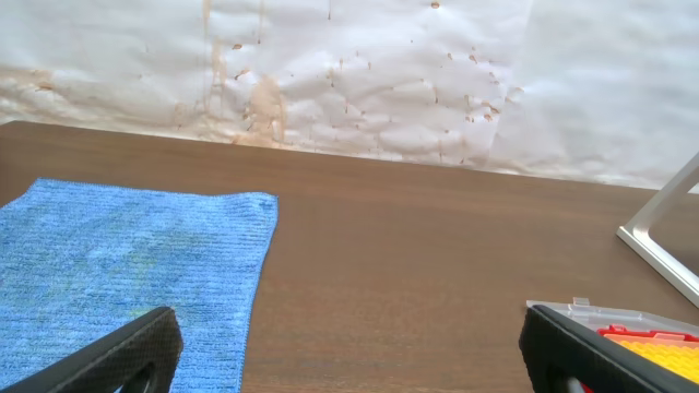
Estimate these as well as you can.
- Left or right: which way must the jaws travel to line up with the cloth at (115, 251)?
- Left
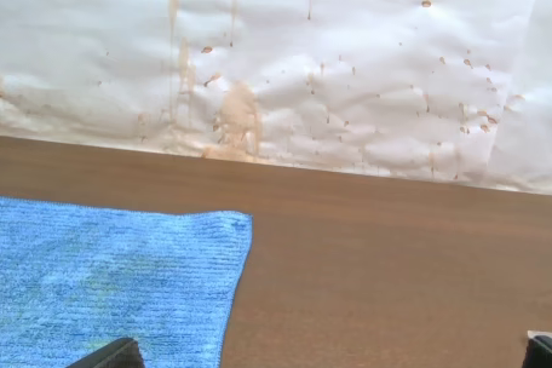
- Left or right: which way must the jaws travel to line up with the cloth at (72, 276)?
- Left
